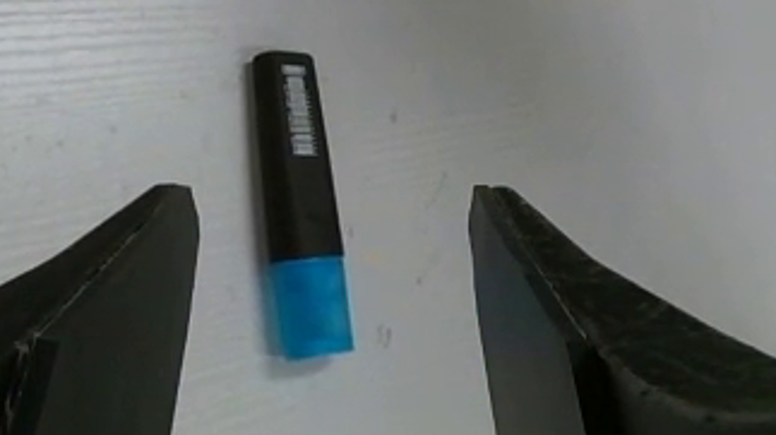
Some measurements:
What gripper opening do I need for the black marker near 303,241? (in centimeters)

Somewhere near 2.5 cm.

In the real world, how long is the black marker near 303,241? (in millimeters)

102 mm or so.

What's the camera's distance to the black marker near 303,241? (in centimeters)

Its depth is about 31.1 cm.

